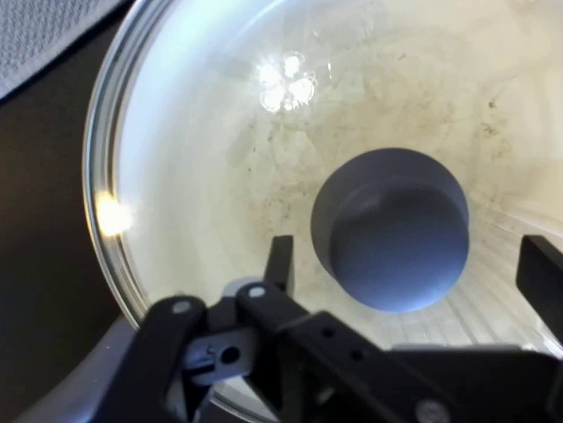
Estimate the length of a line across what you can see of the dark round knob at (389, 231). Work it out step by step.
Real size ≈ 6.1 cm
Opposite edges: (389, 148), (389, 312)
Size in pixels = 312 - 148 = 164 px
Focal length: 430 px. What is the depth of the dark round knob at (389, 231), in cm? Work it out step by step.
Distance from the camera = focal length * real size / size in pixels = 430 * 6.1 / 164 = 16.0 cm
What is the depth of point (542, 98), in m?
0.245
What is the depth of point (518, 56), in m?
0.243
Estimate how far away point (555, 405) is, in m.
0.073
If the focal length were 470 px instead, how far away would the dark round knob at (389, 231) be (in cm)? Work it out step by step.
Distance from the camera = focal length * real size / size in pixels = 470 * 6.1 / 164 = 17.5 cm
